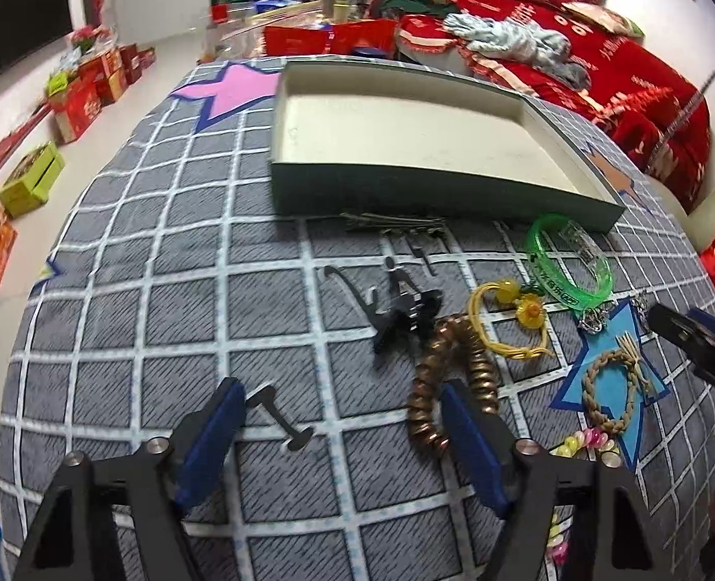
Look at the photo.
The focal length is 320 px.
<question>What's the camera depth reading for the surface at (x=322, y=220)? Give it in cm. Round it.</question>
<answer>It's 18 centimeters away.</answer>
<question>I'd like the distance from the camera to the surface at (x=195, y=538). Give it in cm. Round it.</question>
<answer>Roughly 8 centimeters from the viewpoint.</answer>
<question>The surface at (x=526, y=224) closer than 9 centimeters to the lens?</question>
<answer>no</answer>
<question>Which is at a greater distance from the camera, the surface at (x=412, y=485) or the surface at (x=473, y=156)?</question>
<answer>The surface at (x=473, y=156), by depth.</answer>
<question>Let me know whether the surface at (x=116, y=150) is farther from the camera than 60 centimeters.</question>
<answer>yes</answer>
